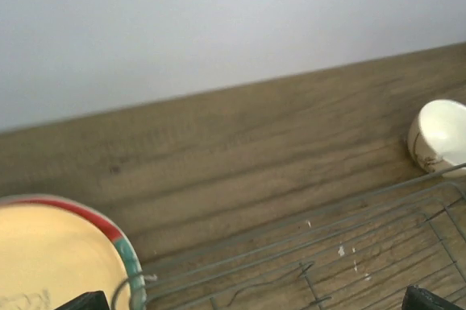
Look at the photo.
Prompt: Sweeping your eyes across from the right edge, would the rack @ (347, 255) be seen before or after the midpoint?
Response: before

Prompt: If someone looks at this photo as it is, which side, right or left, should they search for the orange-yellow plate @ (40, 295)?
Response: left

